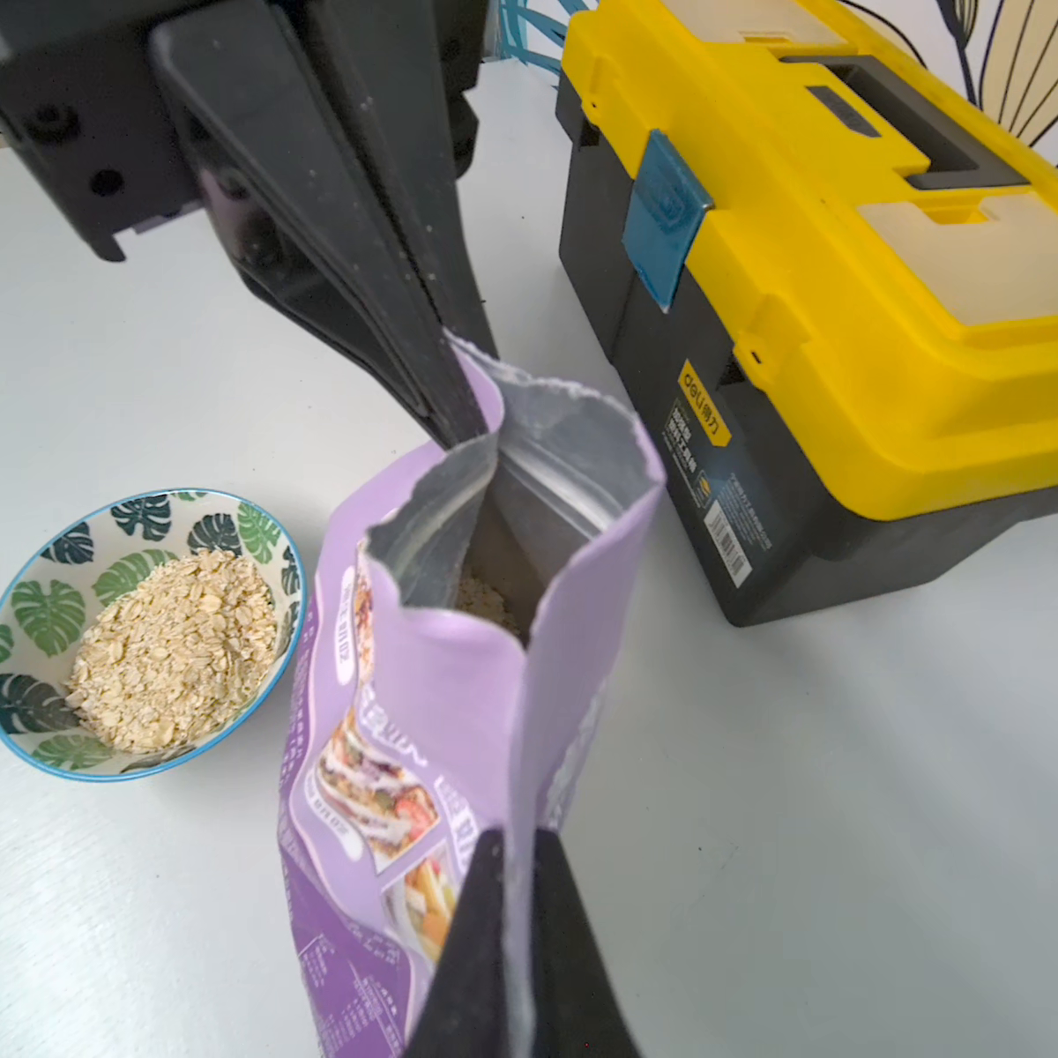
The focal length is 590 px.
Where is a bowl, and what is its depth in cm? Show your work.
Location: (144, 531)
Endpoints: (70, 525), (215, 743)
Apparent size = √((215 − 70)² + (743 − 525)²) = 262 px
True size ≈ 11.4 cm
Depth = focal length × true size / apparent size = 590 × 11.4 / 262 = 25.7 cm
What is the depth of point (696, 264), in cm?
27.9
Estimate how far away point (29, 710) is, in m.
0.230
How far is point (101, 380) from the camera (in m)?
0.381
